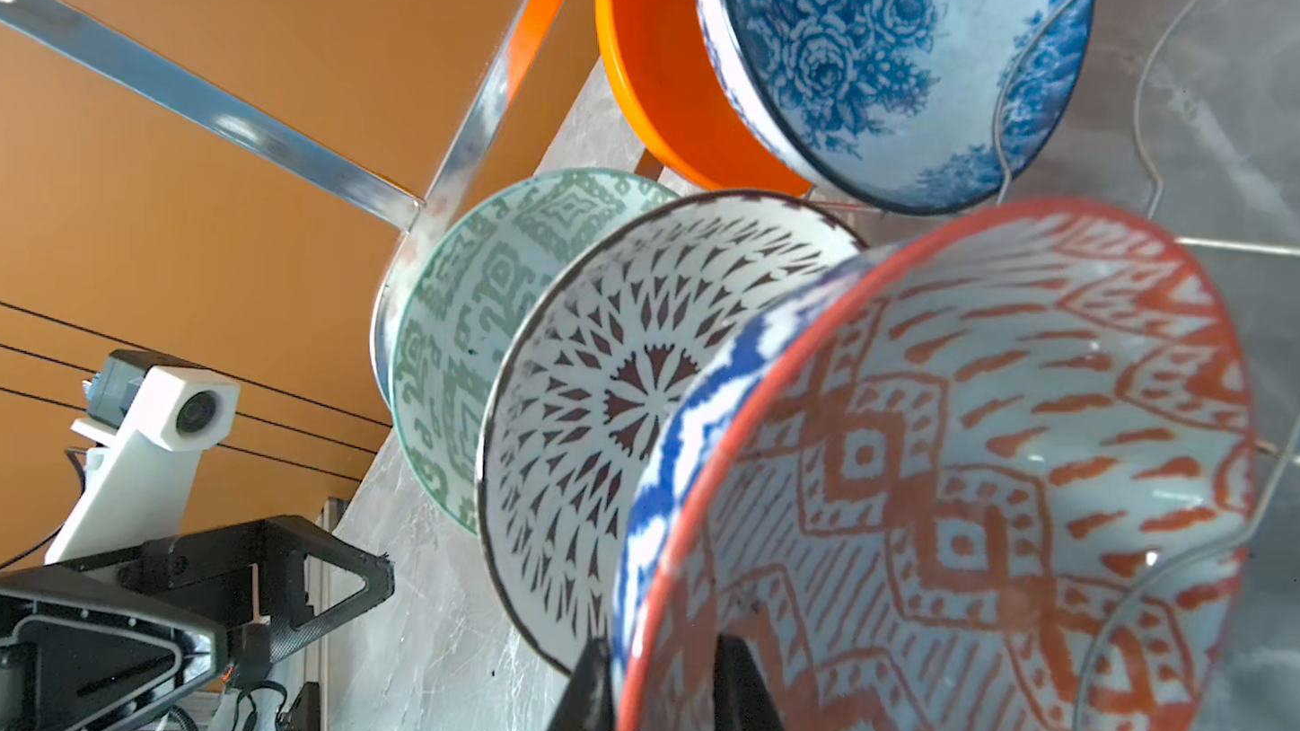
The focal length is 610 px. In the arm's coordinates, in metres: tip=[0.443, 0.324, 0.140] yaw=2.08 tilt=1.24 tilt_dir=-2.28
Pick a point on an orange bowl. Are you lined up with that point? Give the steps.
Orange bowl: pixel (670, 94)
Going straight down, the gripper lands at: (790, 688)
Gap right in the picture: about -0.005 m
Gap up in the picture: about 0.155 m
Picture right, in the arm's axes = (cos(yaw), sin(yaw)) = (cos(2.08), sin(2.08)) = (-0.487, 0.873)
Picture up, in the arm's axes = (-sin(yaw), cos(yaw)) = (-0.873, -0.487)
Move = gap right * picture right + gap up * picture up = -0.005 * (-0.487, 0.873) + 0.155 * (-0.873, -0.487) = (-0.133, -0.080) m
Goal = tip + move = (0.443, 0.324) + (-0.133, -0.080) = (0.310, 0.244) m
Distance to move = sqrt((-0.133)^2 + (-0.080)^2) = 0.155 m
Lined up (within 0.02 m)? 0.155 >= 0.02, so no
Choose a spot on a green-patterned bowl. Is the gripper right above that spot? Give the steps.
Green-patterned bowl: pixel (526, 233)
Going straight down, the gripper lands at: (790, 688)
Gap right in the picture: about -0.063 m
Gap up in the picture: about 0.131 m
Picture right, in the arm's axes = (cos(yaw), sin(yaw)) = (cos(2.08), sin(2.08)) = (-0.487, 0.873)
Picture up, in the arm's axes = (-sin(yaw), cos(yaw)) = (-0.873, -0.487)
Move = gap right * picture right + gap up * picture up = -0.063 * (-0.487, 0.873) + 0.131 * (-0.873, -0.487) = (-0.084, -0.119) m
Goal = tip + move = (0.443, 0.324) + (-0.084, -0.119) = (0.359, 0.205) m
Distance to move = sqrt((-0.084)^2 + (-0.119)^2) = 0.146 m
Lined up (within 0.02 m)? 0.146 >= 0.02, so no
